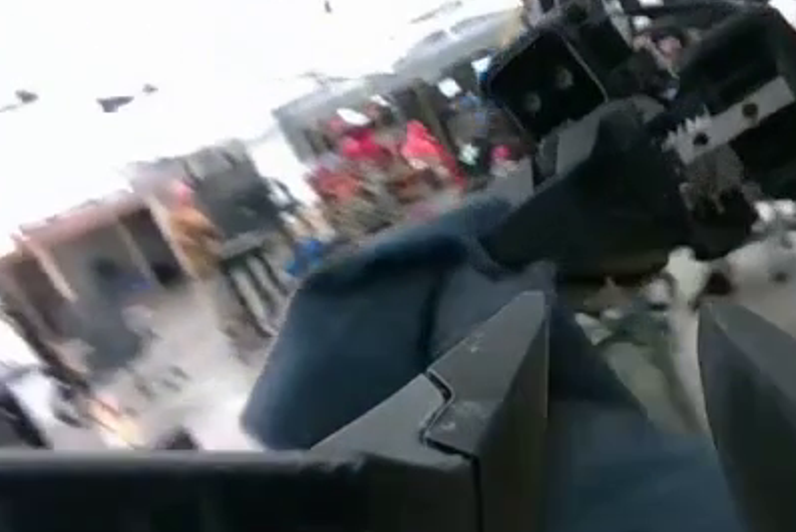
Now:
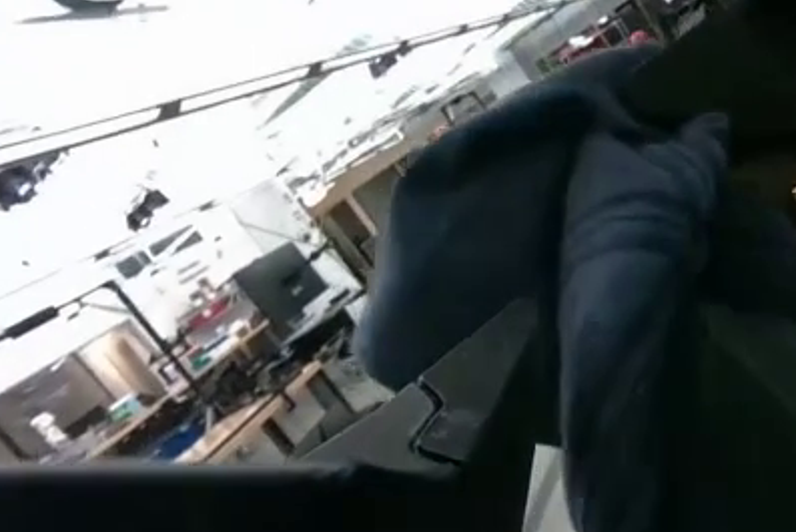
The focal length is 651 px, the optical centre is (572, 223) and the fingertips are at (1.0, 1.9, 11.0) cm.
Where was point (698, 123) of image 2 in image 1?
[536, 266]
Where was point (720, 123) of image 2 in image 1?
[550, 267]
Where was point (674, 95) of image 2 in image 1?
[520, 244]
